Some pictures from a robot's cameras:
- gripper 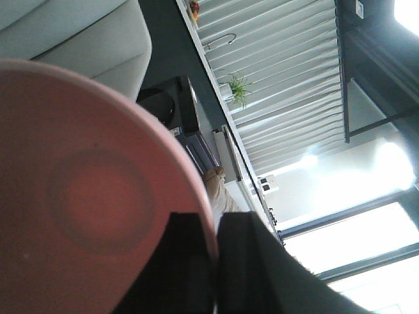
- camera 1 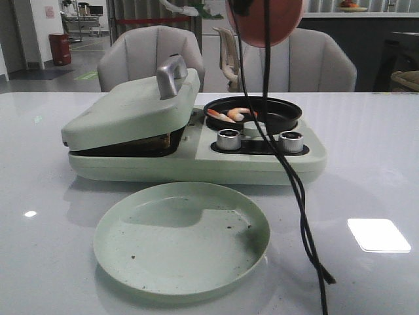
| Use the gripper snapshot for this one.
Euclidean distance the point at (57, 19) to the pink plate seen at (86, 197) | 92.2 cm |
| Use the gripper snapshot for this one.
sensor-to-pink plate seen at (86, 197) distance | 15.5 cm |
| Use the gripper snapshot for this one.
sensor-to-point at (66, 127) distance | 13.7 cm |
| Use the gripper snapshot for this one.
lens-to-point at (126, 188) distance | 15.0 cm |
